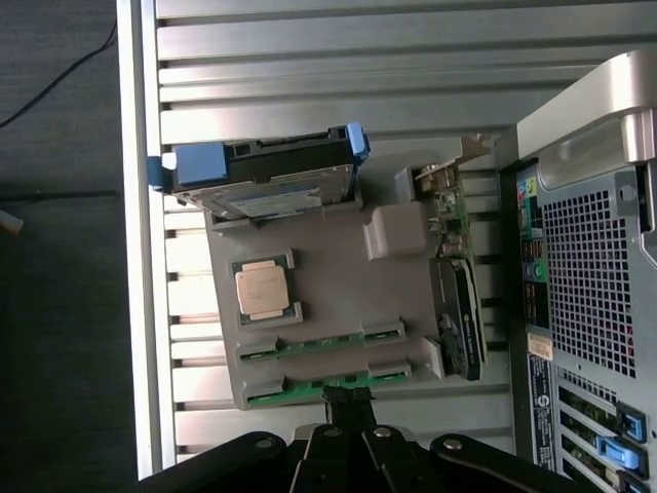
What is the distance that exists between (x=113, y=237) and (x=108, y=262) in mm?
79

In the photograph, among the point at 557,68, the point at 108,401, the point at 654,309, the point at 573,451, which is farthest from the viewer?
the point at 108,401

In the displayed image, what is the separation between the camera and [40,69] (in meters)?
1.305

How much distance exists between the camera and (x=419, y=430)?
14.47 inches

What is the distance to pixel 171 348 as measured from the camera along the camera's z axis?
0.374 m

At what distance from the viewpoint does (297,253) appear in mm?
366

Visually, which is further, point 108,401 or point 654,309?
point 108,401

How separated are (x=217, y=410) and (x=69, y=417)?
1.186m

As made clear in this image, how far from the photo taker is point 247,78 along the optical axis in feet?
1.244

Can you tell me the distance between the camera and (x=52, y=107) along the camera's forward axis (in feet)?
4.251

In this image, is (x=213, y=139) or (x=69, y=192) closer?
(x=213, y=139)

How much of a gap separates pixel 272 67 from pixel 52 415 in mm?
1374

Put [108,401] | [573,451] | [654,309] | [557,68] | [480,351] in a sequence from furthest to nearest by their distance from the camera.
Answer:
[108,401]
[557,68]
[573,451]
[480,351]
[654,309]

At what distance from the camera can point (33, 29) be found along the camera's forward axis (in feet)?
4.309

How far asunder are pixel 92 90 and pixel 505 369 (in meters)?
1.448

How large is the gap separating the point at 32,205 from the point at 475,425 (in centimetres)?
144.9

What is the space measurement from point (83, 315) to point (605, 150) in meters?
1.407

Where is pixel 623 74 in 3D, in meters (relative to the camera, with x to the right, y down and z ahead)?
(0.155, -0.092, 0.209)

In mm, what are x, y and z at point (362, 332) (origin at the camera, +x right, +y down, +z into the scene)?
(30, 70, 348)

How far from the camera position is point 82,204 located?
1275 millimetres

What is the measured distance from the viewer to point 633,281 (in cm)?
22.2

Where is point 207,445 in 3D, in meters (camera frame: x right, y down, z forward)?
(-0.111, 0.180, 0.372)
